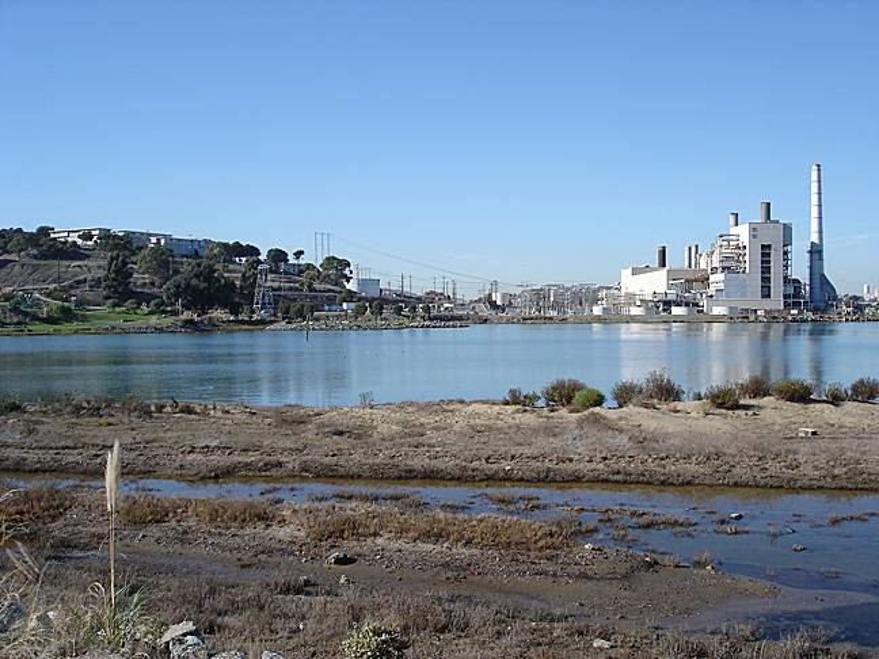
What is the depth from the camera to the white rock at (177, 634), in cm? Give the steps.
Edges: (159, 640), (195, 624)
Real size across the view ≈ 35.5 cm
Size in pixels = √((195 - 159)² + (640 - 624)²) = 39 px
Focal length ≈ 830 px
Depth = focal length · real size / size in pixels = 830 · 35.5 / 39 = 755.5 cm
